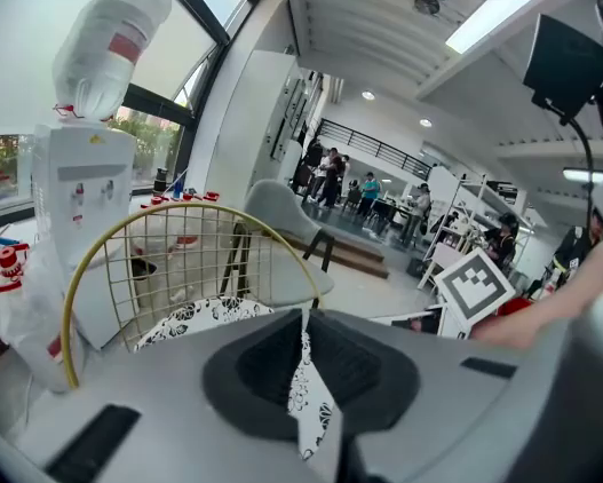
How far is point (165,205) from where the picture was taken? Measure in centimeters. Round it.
Somewhere near 29 cm.

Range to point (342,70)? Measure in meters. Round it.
1.79 m.

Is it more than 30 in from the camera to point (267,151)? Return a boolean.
true

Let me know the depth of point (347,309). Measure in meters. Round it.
Its depth is about 1.44 m.

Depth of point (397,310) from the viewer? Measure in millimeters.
1632 mm, roughly.

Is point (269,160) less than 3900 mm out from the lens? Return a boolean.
true

